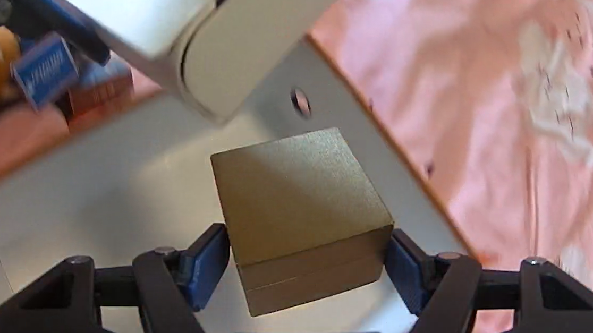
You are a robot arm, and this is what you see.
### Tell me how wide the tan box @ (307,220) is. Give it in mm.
47 millimeters

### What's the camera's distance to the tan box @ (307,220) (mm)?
117 millimeters

